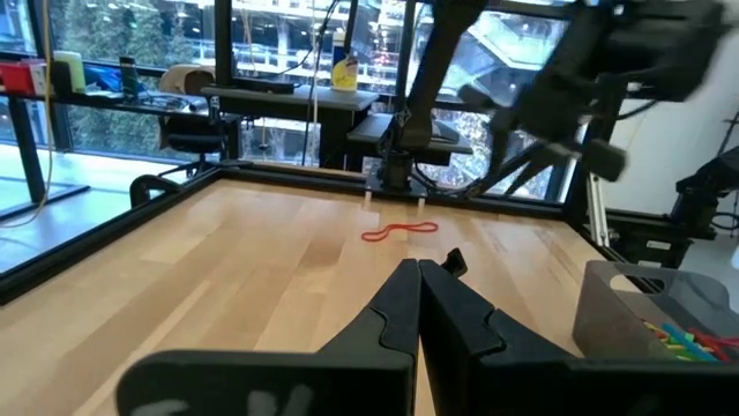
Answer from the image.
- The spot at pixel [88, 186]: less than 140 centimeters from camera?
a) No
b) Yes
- a
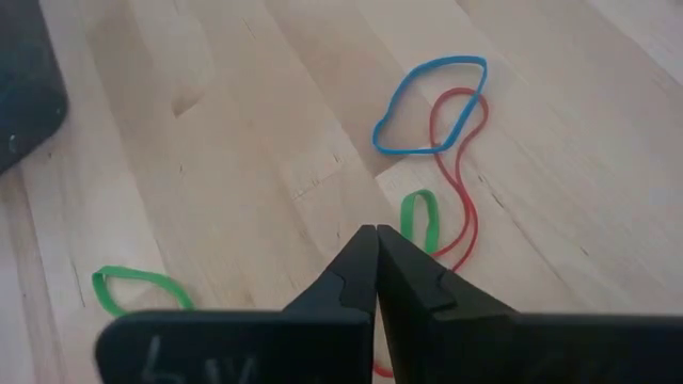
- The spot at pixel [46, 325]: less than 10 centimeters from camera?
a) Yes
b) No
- b
